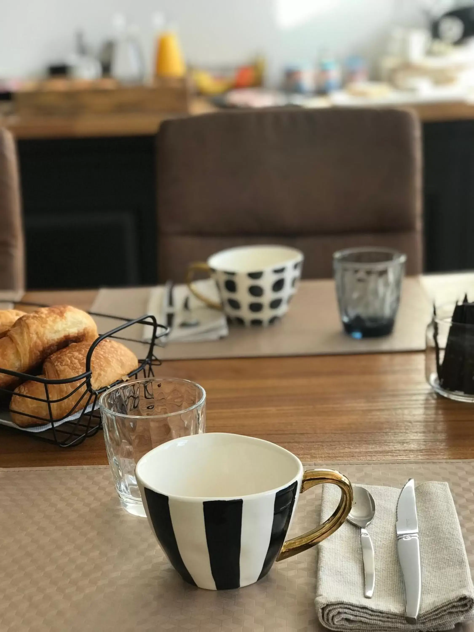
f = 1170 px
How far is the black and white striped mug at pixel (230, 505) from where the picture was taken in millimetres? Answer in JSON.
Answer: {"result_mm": 754}
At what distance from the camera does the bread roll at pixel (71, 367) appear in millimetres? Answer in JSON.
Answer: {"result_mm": 1006}
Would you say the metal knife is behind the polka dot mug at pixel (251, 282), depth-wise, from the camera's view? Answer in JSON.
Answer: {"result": false}
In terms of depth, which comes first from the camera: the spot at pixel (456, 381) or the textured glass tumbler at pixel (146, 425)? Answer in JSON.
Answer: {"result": "textured glass tumbler at pixel (146, 425)"}
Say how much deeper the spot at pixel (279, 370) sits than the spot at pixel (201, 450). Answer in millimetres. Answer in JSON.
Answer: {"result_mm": 347}
